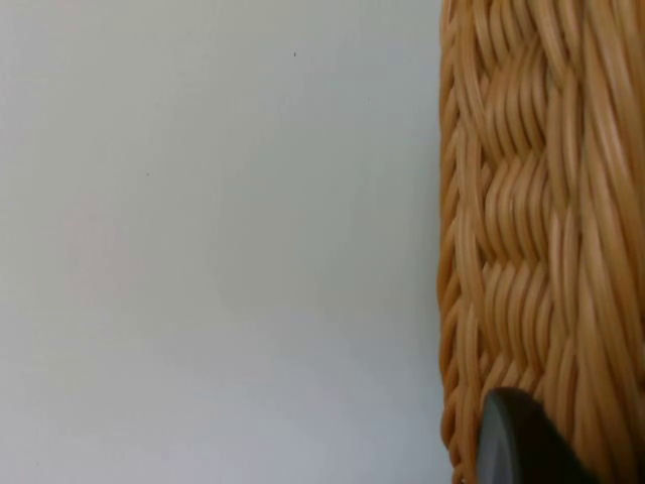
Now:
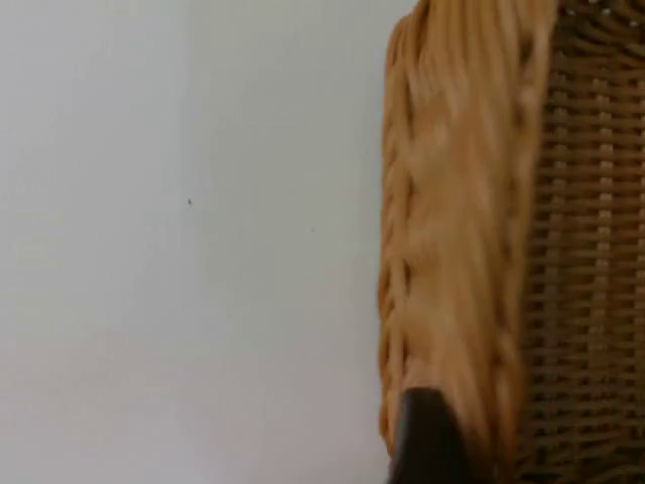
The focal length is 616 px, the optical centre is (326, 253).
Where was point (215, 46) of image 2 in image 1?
out of view
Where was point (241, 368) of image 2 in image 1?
[308, 182]
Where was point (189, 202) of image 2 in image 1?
[291, 57]
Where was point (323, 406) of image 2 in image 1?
[357, 224]
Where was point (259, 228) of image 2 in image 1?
[333, 87]
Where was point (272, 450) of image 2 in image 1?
[320, 244]
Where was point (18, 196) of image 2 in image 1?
[186, 23]
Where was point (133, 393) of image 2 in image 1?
[238, 178]
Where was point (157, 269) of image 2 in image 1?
[264, 98]
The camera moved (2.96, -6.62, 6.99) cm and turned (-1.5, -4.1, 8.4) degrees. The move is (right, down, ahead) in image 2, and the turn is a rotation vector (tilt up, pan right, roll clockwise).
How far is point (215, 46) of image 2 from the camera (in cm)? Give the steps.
In image 1: out of view, so can't triangulate
Estimated depth ≈ 17.1 cm
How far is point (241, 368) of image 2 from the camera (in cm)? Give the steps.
In image 1: (308, 182)
Lens distortion: small
Without the rotation = (308, 182) rotated by (1.5, 4.1, -8.4) degrees = (341, 166)
Parallax in y = 166 - 368 = -202 px
Pixels from centre = 166 - 253 = -87 px
Depth = (focal length · move down - pixels from centre · move ahead) / parallax = (616 · (-6.62) - (-87) · 6.99) / (-202) = (-4077.92 - (-608.13)) / (-202) = -3469.79 / (-202) = 17.2 cm
